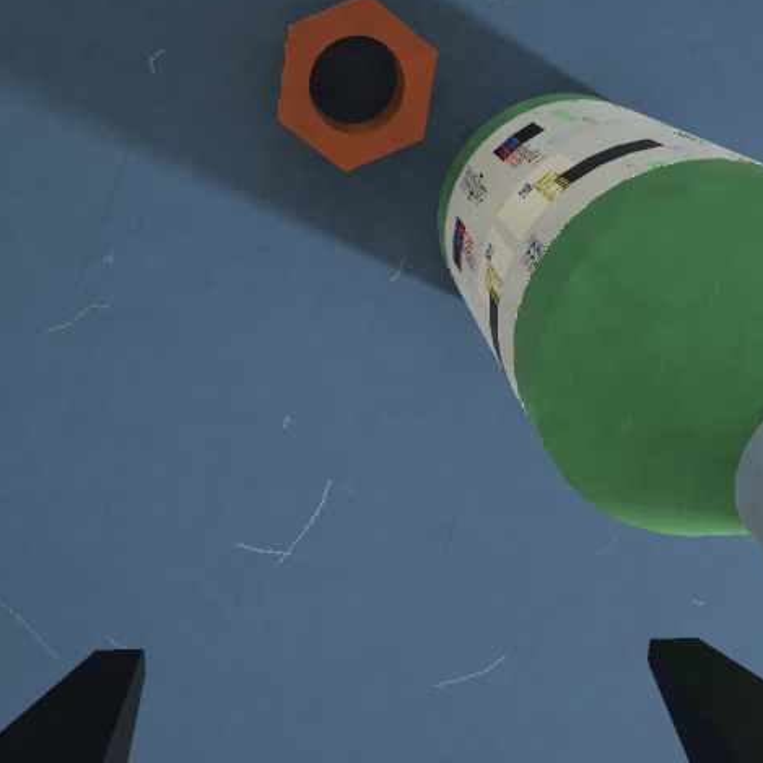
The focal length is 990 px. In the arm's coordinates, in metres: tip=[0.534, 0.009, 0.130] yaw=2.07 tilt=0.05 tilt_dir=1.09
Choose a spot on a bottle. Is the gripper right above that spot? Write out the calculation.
Bottle: pixel (669, 326)
Where the gripper would land: (336, 280)
Error right in the picture: about 0.046 m
Error up in the picture: about 0.033 m (measured in the arm's xy plane; from this camera angle, the point appears below the landing spot)
Picture right, in the arm's axes = (cos(yaw), sin(yaw)) = (cos(2.07), sin(2.07)) = (-0.479, 0.878)
Picture up, in the arm's axes = (-sin(yaw), cos(yaw)) = (-0.878, -0.479)
Move = error right * picture right + error up * picture up = 0.046 * (-0.479, 0.878) + 0.033 * (-0.878, -0.479) = (-0.051, 0.025) m
New position = tip + move = (0.534, 0.009) + (-0.051, 0.025) = (0.483, 0.034) m
Distance to move = sqrt((-0.051)^2 + 0.025^2) = 0.057 m
Lined up (within 0.02 m)? 0.057 >= 0.02, so no
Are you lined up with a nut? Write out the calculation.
Nut: pixel (397, 113)
Where the gripper would land: (336, 280)
Error right in the picture: about 0.015 m
Error up in the picture: about 0.051 m
Picture right, in the arm's axes = (cos(yaw), sin(yaw)) = (cos(2.07), sin(2.07)) = (-0.479, 0.878)
Picture up, in the arm's axes = (-sin(yaw), cos(yaw)) = (-0.878, -0.479)
Move = error right * picture right + error up * picture up = 0.015 * (-0.479, 0.878) + 0.051 * (-0.878, -0.479) = (-0.052, -0.011) m
New position = tip + move = (0.534, 0.009) + (-0.052, -0.011) = (0.482, -0.002) m
Distance to move = sqrt((-0.052)^2 + (-0.011)^2) = 0.053 m
Lined up (within 0.02 m)? 0.053 >= 0.02, so no
